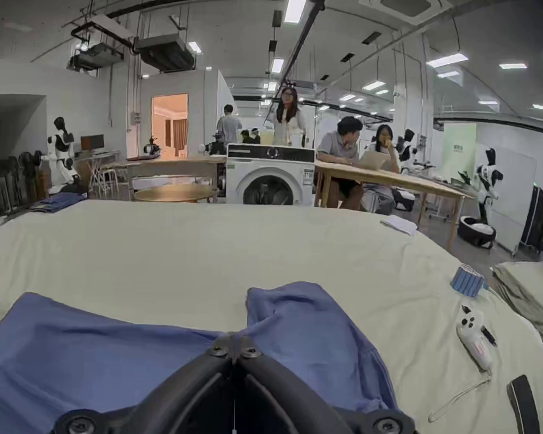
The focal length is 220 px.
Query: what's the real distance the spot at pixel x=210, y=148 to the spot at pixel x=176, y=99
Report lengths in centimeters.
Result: Somewhere around 439.5 cm.
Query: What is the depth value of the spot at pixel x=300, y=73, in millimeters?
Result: Somewhere near 7992 mm.
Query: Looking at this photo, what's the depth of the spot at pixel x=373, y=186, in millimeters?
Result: Somewhere near 2563 mm.
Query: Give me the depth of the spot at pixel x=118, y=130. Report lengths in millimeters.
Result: That's 4730 mm.
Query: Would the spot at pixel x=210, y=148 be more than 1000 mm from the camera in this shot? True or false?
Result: true
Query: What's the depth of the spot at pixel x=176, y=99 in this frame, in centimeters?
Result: Roughly 560.0 cm.
